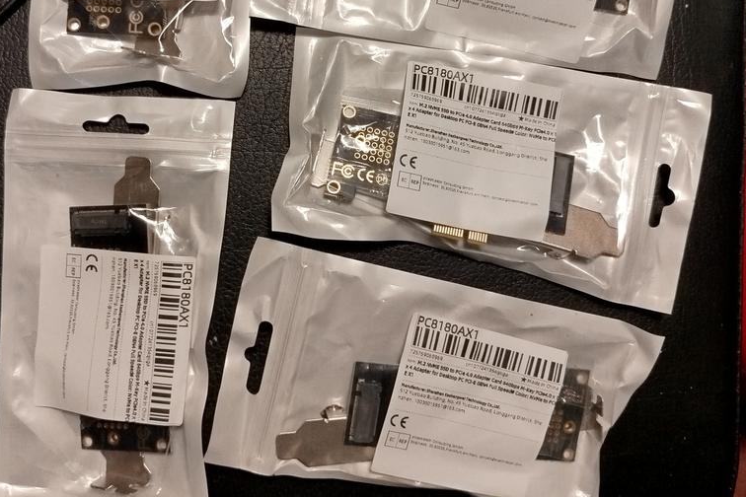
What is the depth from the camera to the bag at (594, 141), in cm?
32.4
